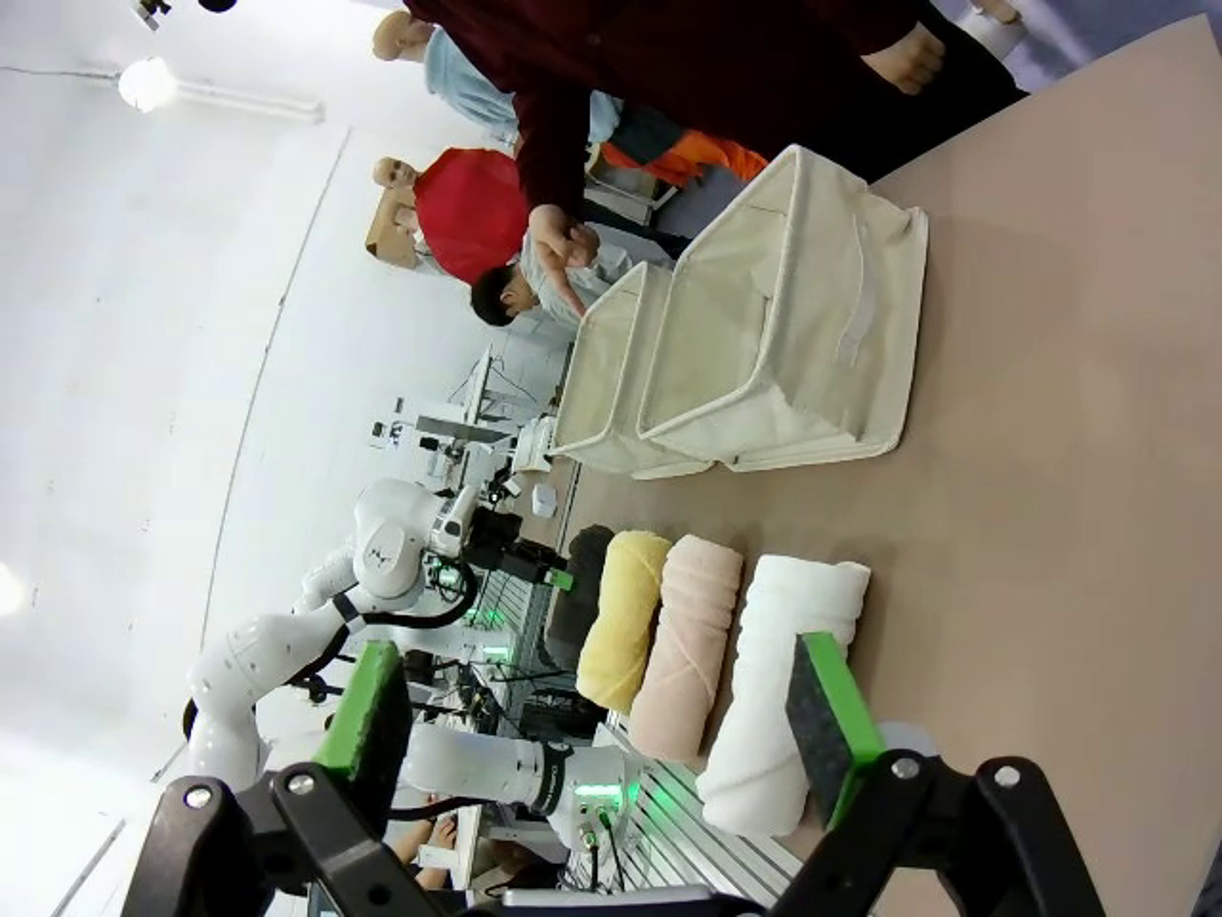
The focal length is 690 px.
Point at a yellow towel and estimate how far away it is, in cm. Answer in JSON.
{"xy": [613, 660], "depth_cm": 79.5}
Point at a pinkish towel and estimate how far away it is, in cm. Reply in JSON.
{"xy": [701, 574], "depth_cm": 64.3}
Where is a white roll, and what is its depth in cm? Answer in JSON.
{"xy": [753, 788], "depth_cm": 45.5}
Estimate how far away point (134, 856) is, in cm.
263.2
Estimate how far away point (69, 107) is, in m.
3.93
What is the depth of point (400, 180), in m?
3.53
